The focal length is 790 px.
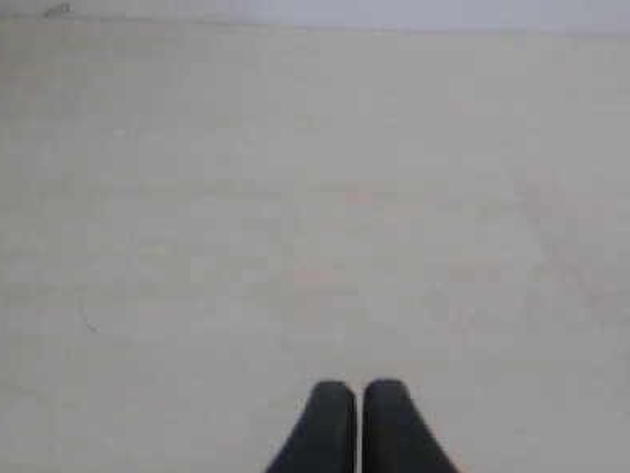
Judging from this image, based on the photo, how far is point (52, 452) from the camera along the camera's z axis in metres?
0.323

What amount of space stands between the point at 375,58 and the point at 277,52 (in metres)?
0.076

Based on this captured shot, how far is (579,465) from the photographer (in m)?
0.314

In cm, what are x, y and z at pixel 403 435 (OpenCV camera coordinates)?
(1.1, 2.4, 9.7)

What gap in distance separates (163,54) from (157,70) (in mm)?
28

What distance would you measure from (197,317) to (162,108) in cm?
21.0

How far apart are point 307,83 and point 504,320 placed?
0.877 feet

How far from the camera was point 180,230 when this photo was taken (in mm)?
438

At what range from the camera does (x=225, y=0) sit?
643 millimetres

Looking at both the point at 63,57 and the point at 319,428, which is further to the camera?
the point at 63,57

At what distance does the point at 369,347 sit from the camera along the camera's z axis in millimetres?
366

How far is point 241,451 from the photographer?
0.322 meters

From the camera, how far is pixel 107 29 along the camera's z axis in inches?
25.46

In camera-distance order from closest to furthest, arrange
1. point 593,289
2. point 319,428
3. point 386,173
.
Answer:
point 319,428 → point 593,289 → point 386,173

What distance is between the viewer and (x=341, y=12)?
644 mm

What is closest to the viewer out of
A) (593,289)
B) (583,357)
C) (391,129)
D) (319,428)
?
(319,428)

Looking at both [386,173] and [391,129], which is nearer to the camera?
[386,173]

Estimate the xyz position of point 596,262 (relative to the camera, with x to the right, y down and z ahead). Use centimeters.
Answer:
(15.0, 1.4, 41.5)

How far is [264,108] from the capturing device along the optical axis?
546 millimetres

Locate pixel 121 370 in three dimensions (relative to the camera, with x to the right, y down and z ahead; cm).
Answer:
(-8.4, 5.9, 35.6)

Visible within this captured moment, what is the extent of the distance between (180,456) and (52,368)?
0.077 meters
